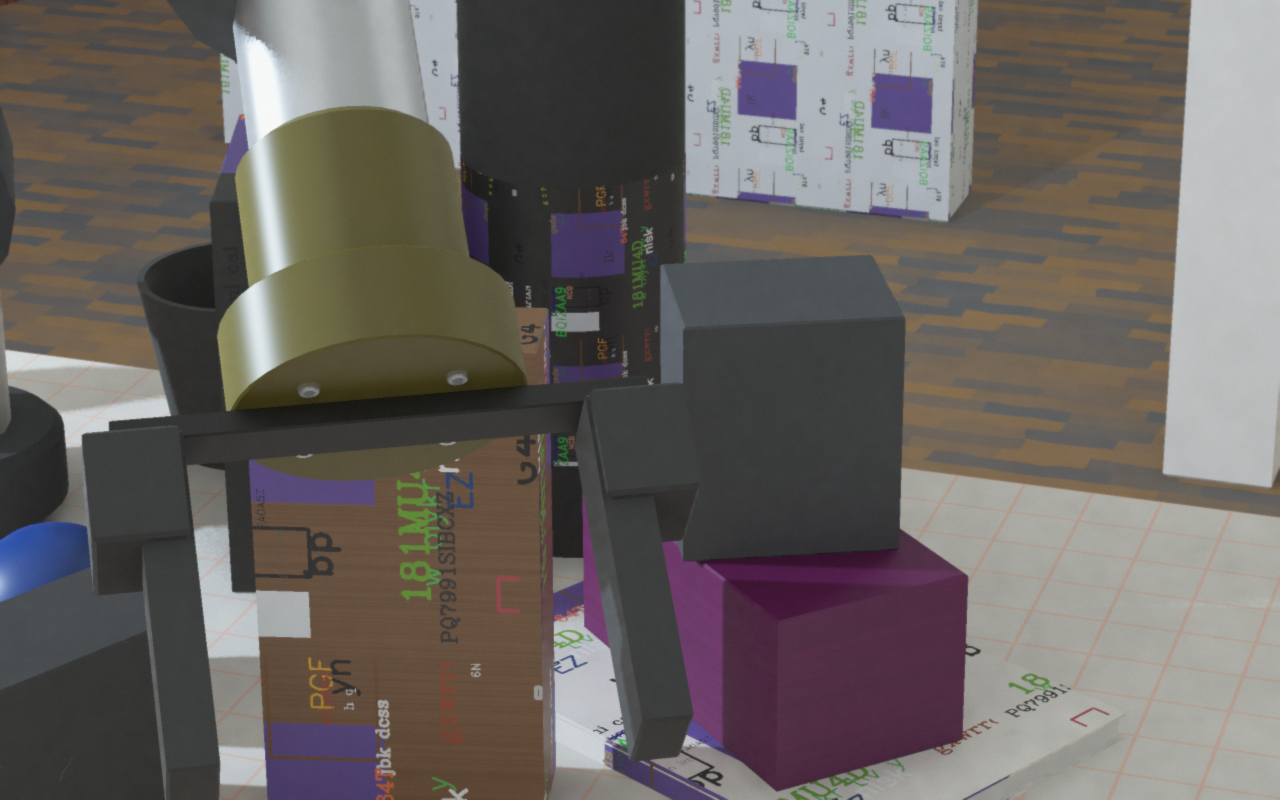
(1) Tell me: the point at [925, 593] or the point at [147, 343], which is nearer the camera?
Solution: point at [925, 593]
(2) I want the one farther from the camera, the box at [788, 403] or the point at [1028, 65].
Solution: point at [1028, 65]
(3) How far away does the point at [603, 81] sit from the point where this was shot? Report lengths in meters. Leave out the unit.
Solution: 1.26
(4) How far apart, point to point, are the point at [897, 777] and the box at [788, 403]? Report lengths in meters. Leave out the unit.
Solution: 0.13
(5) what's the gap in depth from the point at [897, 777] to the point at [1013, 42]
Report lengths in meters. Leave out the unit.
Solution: 3.25
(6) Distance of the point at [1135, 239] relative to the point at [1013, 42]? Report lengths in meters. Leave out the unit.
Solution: 0.74
